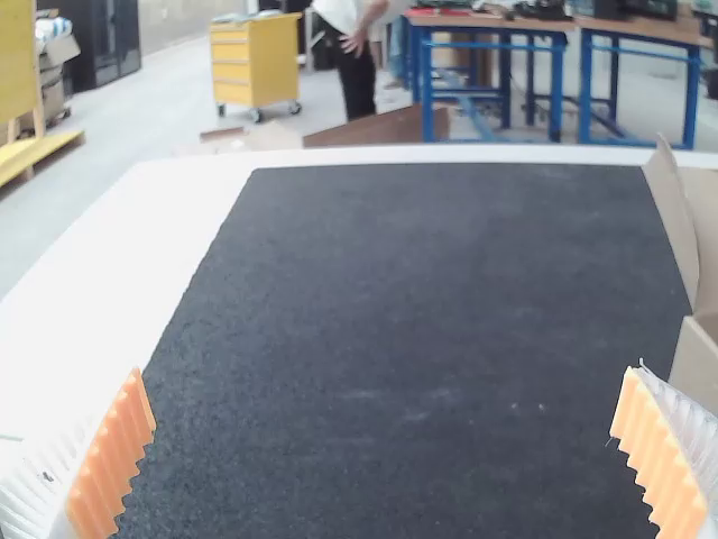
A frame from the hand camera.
For pixel (302, 177) versus pixel (131, 142), closer to the camera is pixel (302, 177).
For pixel (164, 363) versus pixel (330, 309), closer to the camera is pixel (164, 363).
For pixel (441, 282) versus pixel (77, 173), closer to the camera is pixel (441, 282).
